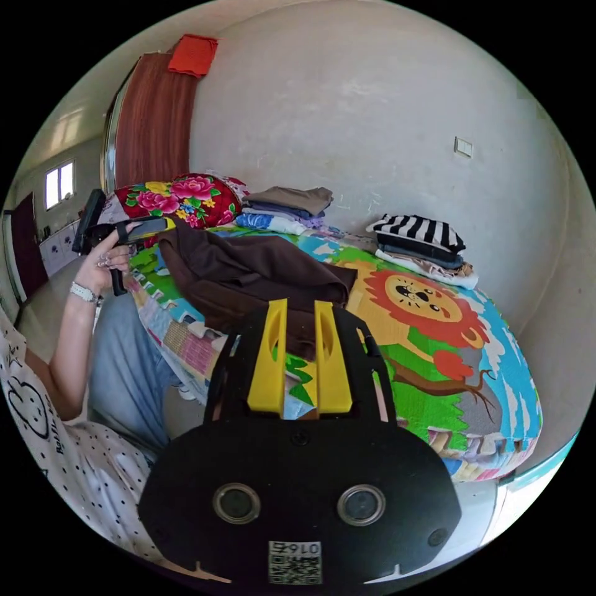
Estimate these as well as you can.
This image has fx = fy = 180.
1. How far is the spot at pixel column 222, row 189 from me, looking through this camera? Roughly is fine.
0.93 metres
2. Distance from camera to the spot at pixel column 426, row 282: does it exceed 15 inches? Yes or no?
yes
